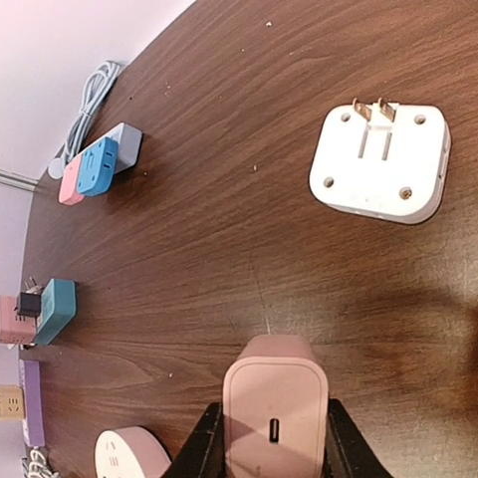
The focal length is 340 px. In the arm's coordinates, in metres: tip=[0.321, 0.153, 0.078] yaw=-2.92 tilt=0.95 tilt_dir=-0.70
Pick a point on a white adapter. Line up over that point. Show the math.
White adapter: at (379, 161)
Where the gripper would land: (272, 417)
Gap right in the picture ≈ 0.021 m
Gap up in the picture ≈ 0.100 m
Picture right, in the arm's axes = (cos(yaw), sin(yaw)) = (cos(-2.92), sin(-2.92)) = (-0.976, -0.220)
Picture up, in the arm's axes = (-sin(yaw), cos(yaw)) = (0.220, -0.976)
Move = gap right * picture right + gap up * picture up = 0.021 * (-0.976, -0.220) + 0.100 * (0.220, -0.976) = (0.002, -0.102) m
Target = tip + move = (0.321, 0.153) + (0.002, -0.102) = (0.323, 0.051) m
Distance to move = sqrt(0.002^2 + (-0.102)^2) = 0.102 m
Lined up before moving (within 0.02 m)? 0.102 >= 0.02, so no
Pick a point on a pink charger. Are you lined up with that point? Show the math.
Pink charger: at (68, 194)
Where the gripper would land: (272, 417)
Gap right in the picture ≈ -0.321 m
Gap up in the picture ≈ 0.179 m
Picture right, in the arm's axes = (cos(yaw), sin(yaw)) = (cos(-2.92), sin(-2.92)) = (-0.976, -0.220)
Picture up, in the arm's axes = (-sin(yaw), cos(yaw)) = (0.220, -0.976)
Move = gap right * picture right + gap up * picture up = -0.321 * (-0.976, -0.220) + 0.179 * (0.220, -0.976) = (0.353, -0.104) m
Target = tip + move = (0.321, 0.153) + (0.353, -0.104) = (0.674, 0.049) m
Distance to move = sqrt(0.353^2 + (-0.104)^2) = 0.368 m
Lined up (within 0.02 m)? 0.368 >= 0.02, so no
